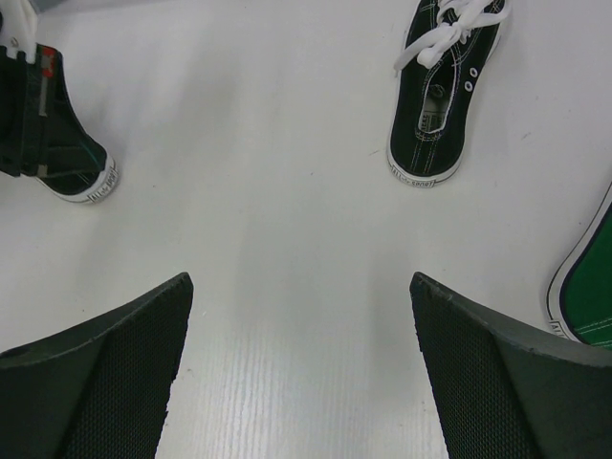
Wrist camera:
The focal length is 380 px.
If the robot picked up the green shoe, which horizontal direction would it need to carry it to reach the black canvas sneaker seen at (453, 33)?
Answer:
left
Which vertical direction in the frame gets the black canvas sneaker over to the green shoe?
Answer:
down
